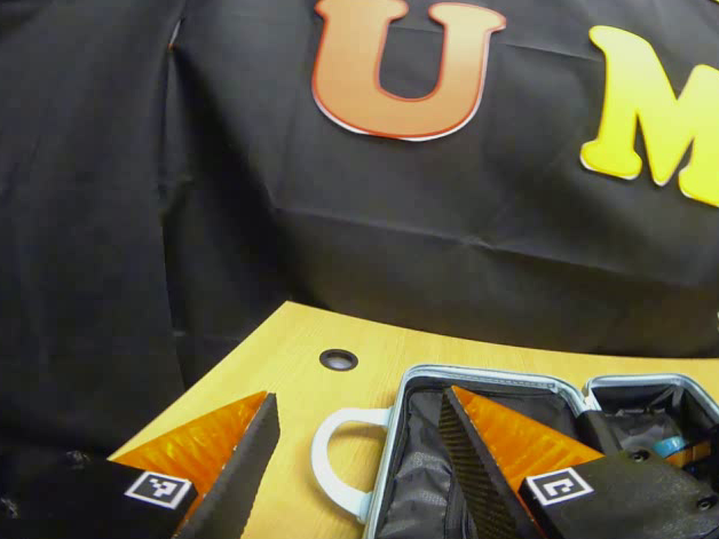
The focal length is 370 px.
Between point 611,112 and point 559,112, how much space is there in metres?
0.09

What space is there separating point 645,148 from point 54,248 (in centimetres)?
95.1

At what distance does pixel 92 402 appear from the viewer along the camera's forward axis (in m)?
0.54

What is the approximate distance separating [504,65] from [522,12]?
0.426 feet

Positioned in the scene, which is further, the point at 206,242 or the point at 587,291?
the point at 206,242

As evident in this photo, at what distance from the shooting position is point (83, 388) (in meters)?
0.52

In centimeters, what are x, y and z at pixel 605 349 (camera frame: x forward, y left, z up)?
(54.7, -44.4, -17.6)

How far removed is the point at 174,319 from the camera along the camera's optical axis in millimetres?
664

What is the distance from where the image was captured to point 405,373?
1.178 feet

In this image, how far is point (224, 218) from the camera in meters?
0.60

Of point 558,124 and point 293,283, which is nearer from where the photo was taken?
point 558,124

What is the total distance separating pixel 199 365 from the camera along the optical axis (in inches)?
28.04

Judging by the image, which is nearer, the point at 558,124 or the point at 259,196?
the point at 558,124

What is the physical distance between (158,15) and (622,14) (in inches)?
31.93

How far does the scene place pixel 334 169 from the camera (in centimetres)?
53.8

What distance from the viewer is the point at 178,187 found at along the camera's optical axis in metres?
0.57

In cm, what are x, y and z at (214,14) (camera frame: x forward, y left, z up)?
(46.1, 26.4, 50.5)

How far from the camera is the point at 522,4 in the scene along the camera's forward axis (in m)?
0.40

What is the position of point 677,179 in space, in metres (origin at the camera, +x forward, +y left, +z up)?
(0.413, -0.520, 0.154)

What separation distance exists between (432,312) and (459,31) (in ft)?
1.70

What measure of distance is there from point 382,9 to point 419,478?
27.45 inches
